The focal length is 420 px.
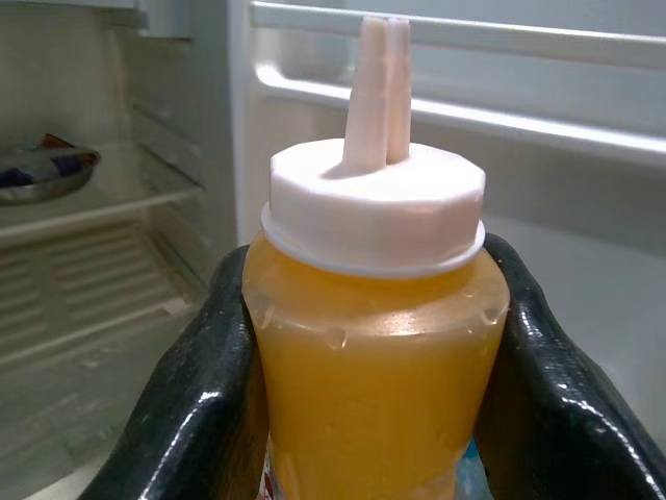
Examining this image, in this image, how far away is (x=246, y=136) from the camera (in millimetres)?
319

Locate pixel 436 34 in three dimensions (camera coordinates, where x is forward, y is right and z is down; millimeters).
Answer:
(232, 57, -116)

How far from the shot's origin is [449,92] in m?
0.25

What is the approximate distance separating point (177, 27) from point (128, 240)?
0.38m

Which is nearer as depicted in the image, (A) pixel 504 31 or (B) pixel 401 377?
(B) pixel 401 377

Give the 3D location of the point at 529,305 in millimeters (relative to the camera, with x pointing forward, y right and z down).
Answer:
(66, 31, 9)

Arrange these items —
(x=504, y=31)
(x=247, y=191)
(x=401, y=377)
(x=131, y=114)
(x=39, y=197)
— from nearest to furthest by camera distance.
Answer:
(x=401, y=377)
(x=504, y=31)
(x=247, y=191)
(x=39, y=197)
(x=131, y=114)

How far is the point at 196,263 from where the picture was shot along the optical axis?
645mm

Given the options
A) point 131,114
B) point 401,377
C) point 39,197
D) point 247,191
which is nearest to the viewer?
point 401,377

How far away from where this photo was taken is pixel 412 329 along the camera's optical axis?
57 mm

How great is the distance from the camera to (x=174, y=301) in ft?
1.93

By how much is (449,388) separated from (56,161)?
22.65 inches

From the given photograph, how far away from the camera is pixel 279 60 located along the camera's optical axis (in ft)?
0.95

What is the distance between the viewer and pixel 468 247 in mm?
64

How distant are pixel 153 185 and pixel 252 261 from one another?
0.67 m

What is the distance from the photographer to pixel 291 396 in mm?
64

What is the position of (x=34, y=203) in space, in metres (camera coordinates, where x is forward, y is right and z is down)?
(0.466, -0.329, -0.047)

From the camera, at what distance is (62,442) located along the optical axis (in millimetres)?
579

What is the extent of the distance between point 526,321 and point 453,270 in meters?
0.01

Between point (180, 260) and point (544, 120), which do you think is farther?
point (180, 260)

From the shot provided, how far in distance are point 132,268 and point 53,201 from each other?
17.8 centimetres

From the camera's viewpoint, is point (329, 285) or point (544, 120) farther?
point (544, 120)
